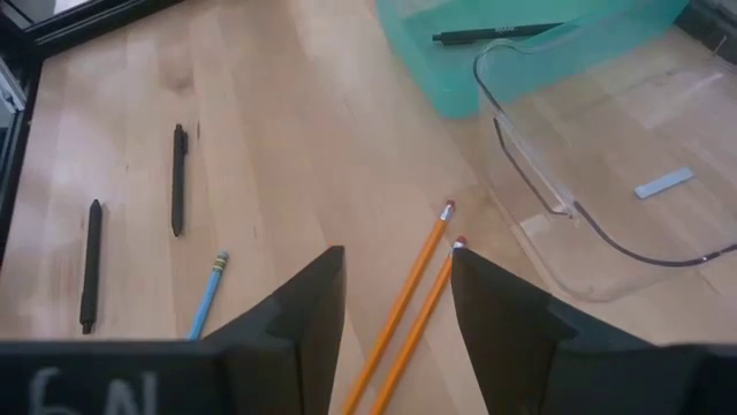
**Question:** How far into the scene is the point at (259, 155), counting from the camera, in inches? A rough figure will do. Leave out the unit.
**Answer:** 15

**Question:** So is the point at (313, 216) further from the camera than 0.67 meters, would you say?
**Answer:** no

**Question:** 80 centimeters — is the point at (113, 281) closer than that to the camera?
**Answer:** yes

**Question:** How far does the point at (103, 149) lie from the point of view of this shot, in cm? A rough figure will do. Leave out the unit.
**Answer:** 44

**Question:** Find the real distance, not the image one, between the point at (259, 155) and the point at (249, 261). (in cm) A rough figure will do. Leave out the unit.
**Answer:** 12

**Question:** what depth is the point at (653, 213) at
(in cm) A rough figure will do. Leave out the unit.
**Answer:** 27

